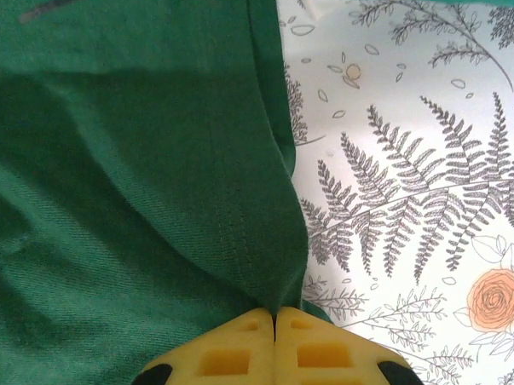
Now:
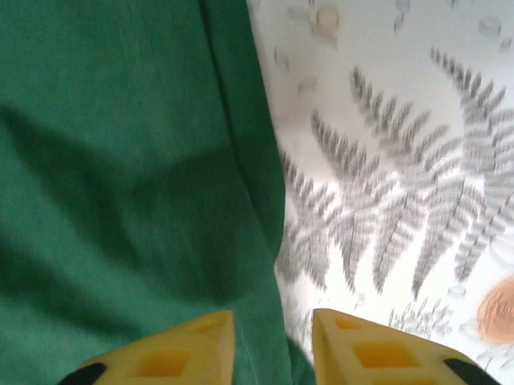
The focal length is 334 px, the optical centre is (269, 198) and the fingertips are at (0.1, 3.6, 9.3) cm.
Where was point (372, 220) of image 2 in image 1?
[383, 216]
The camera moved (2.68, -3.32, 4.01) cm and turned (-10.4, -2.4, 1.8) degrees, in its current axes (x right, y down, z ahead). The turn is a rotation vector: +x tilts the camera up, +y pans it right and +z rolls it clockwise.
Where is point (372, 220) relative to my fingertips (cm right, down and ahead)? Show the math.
Match in image 1: (383, 216)
Lens distortion: small
Corrected for the turn = (383, 216) rotated by (10.4, 2.4, -1.8) degrees = (399, 151)
Parallax in y = 151 − 220 = -69 px
Pixels from centre = 151 − 198 = -47 px
Depth = (focal length × move down − pixels from centre × move ahead) ÷ parallax = (334 × (-3.32) − (-47) × 4.01) ÷ (-69) = (-1108.88 − (-188.47)) ÷ (-69) = -920.41 ÷ (-69) = 13.3 cm
Right of the camera = (x − centre x) × depth ÷ focal length = (372 − 269) × 13.3 ÷ 334 = 4.1 cm
Down from the camera = (y − centre y) × depth ÷ focal length = (220 − 198) × 13.3 ÷ 334 = 0.9 cm
From the fingertips = (right, down, depth) − fingertips = (4.1, 0.9, 13.3) − (0.1, 3.6, 9.3) = (4.0, -2.7, 4.0) cm
Is that point where the fingertips would close? no
